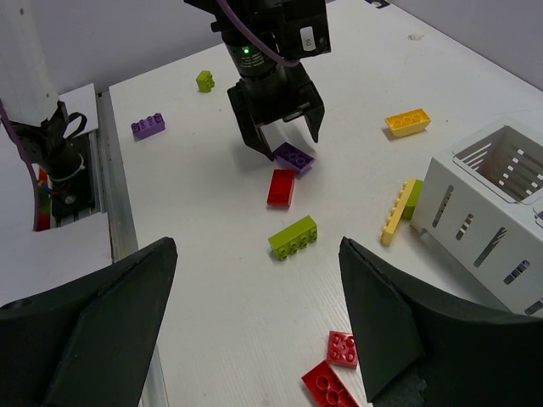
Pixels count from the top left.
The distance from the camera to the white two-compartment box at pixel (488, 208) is thirty-one centimetres.
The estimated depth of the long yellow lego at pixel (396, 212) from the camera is forty-two centimetres.
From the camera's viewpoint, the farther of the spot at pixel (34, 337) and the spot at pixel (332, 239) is the spot at pixel (332, 239).
